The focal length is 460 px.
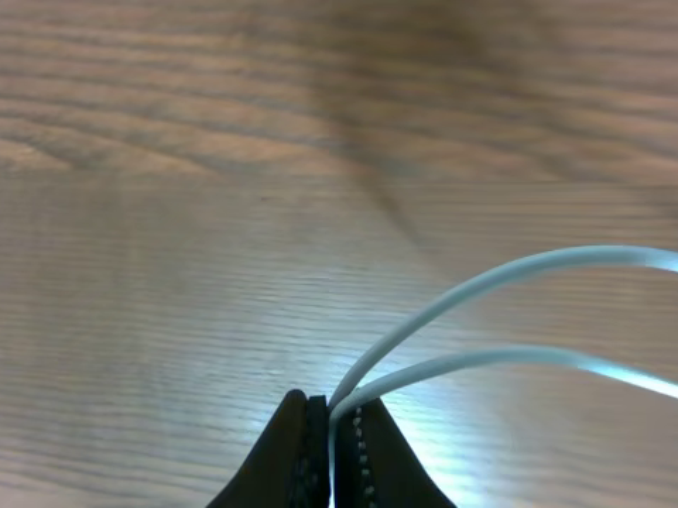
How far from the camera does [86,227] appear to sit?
0.785ft

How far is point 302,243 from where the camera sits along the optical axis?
235mm

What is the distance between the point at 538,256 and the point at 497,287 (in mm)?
25

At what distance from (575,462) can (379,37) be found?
0.785 ft

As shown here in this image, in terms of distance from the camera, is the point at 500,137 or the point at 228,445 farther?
the point at 228,445

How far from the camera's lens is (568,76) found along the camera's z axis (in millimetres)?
222

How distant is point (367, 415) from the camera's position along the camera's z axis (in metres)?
0.08

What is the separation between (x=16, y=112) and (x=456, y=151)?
22.9 cm

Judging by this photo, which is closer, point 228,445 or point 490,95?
point 490,95

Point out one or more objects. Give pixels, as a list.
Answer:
- white cord [612, 257]

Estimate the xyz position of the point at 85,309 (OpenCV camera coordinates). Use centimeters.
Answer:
(-13.6, 3.0, 24.3)

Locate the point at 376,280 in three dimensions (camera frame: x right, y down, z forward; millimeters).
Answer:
(19, 13, 235)

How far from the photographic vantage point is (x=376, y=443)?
0.230 feet

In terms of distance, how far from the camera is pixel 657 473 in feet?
0.78

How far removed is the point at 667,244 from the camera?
227 millimetres

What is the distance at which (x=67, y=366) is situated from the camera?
246 millimetres

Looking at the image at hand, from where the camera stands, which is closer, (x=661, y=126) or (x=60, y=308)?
(x=661, y=126)

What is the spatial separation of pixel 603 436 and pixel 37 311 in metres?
0.31
